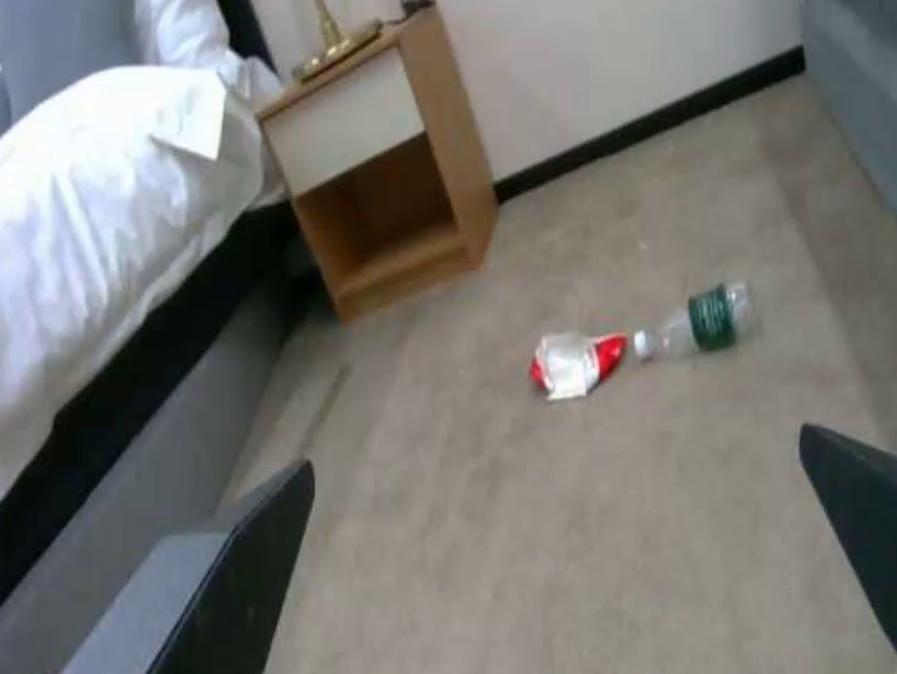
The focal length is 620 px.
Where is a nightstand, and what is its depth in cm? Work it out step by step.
Location: (375, 144)
Edge pixels: (291, 201), (476, 130)
Size in pixels = √((476 - 291)² + (201 - 130)²) = 198 px
Physical size ≈ 49.1 cm
Depth = focal length · physical size / size in pixels = 620 · 49.1 / 198 = 153.7 cm
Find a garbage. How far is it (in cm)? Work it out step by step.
Location: (570, 362)
Edge pixels: (529, 366), (616, 366)
Size in pixels = 616 - 529 = 87 px
Physical size ≈ 14.4 cm
Depth = focal length · physical size / size in pixels = 620 · 14.4 / 87 = 102.6 cm
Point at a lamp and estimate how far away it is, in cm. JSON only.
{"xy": [338, 45], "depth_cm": 138.2}
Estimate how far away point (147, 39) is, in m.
1.450
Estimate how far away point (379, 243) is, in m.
1.704
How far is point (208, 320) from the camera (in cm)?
131.7
